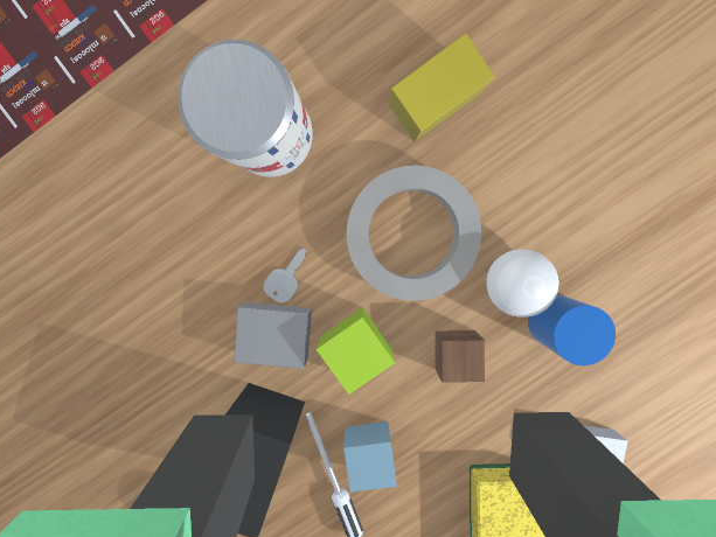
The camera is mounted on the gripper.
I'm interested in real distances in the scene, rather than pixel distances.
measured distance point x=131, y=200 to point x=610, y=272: 17.0 inches
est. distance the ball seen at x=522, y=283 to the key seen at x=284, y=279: 7.9 inches
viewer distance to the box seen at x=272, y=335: 14.8 inches
